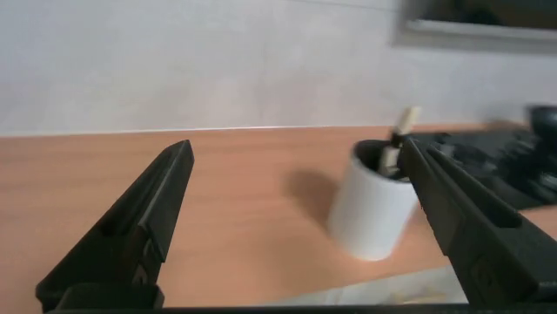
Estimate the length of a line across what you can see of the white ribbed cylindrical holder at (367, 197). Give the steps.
True size ≈ 13.6 cm
Edge pixels: (340, 188), (411, 213)
Size in pixels = √((411 - 340)² + (213 - 188)²) = 75 px
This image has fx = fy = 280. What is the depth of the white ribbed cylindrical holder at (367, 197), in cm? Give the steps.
Distance = focal length · true size / size in pixels = 280 · 13.6 / 75 = 50.8 cm
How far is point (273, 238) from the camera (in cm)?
57.6
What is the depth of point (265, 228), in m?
0.597
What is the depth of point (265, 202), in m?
0.658
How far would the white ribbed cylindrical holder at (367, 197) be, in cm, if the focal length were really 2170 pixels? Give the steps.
Distance = focal length · true size / size in pixels = 2170 · 13.6 / 75 = 393.5 cm
